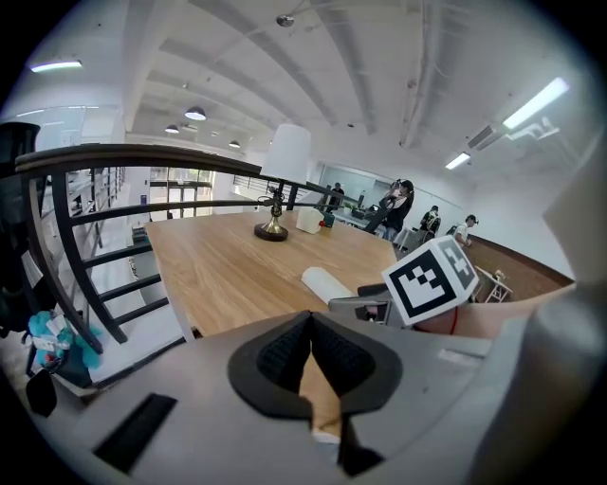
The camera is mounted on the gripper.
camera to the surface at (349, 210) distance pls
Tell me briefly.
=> Maybe 2089 mm.
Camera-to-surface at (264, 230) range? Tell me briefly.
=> 504 mm from the camera.
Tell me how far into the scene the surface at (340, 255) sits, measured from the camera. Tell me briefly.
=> Around 541 mm.
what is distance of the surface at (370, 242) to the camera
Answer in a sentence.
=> That's 835 mm.
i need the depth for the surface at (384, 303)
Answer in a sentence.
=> I'd estimate 162 mm.
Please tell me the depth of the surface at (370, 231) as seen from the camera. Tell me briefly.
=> 1482 mm.
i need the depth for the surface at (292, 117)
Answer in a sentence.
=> The surface at (292, 117) sits about 4317 mm away.
